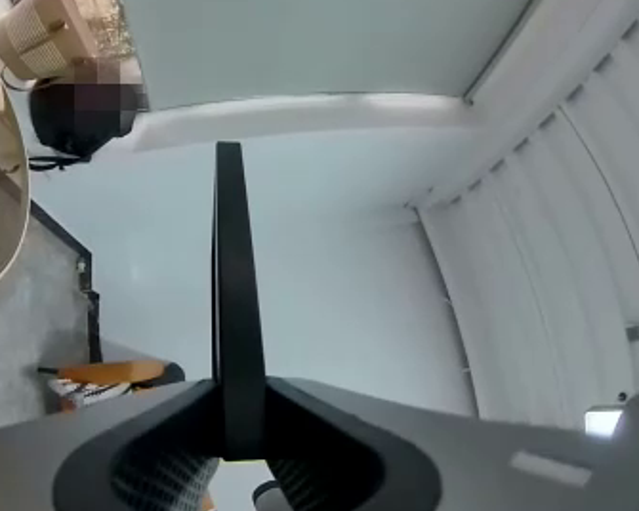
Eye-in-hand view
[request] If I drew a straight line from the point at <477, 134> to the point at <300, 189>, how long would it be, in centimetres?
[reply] They're about 110.5 centimetres apart.
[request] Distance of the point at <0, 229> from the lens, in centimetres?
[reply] It's roughly 63.3 centimetres from the lens.
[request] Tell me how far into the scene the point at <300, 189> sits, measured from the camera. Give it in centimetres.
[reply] Close to 164.0 centimetres.
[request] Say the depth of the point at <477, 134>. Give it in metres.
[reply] It's 1.585 metres away.
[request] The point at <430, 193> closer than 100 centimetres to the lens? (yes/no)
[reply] No.
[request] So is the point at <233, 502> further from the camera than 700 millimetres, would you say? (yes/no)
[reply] Yes.
